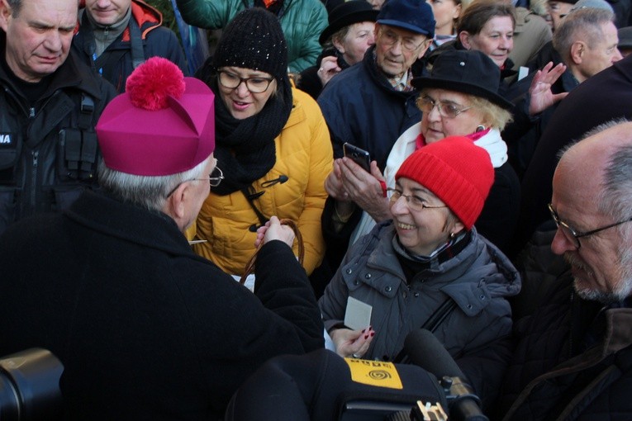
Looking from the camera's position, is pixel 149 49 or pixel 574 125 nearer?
pixel 574 125

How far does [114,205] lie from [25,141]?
143 cm

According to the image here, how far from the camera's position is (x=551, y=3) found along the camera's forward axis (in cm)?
582

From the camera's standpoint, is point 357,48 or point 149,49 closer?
point 149,49

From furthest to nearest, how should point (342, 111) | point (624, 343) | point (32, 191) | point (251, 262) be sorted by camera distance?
point (342, 111), point (32, 191), point (251, 262), point (624, 343)

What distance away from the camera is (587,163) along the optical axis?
1909 mm

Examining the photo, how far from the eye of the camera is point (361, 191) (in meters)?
3.00

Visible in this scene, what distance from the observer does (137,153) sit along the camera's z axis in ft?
5.88

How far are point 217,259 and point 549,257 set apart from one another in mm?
1471

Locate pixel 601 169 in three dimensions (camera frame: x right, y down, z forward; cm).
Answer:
(78, -11, 187)

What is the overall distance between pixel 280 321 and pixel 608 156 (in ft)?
3.26

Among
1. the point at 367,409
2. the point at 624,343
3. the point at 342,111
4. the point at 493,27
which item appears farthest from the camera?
the point at 493,27

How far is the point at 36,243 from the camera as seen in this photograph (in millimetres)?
1782

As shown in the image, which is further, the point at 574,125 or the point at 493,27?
the point at 493,27

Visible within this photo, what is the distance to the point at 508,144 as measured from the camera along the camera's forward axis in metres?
4.04

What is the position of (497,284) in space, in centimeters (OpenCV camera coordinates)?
(64, 26, 245)

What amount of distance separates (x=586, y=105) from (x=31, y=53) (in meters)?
2.39

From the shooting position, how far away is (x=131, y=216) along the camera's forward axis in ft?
5.71

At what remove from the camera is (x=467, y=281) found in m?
2.44

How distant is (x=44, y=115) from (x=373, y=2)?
3.83 m

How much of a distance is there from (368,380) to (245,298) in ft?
2.33

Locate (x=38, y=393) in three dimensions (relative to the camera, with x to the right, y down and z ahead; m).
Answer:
(-0.51, 0.34, 1.27)

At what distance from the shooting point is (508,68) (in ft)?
15.8
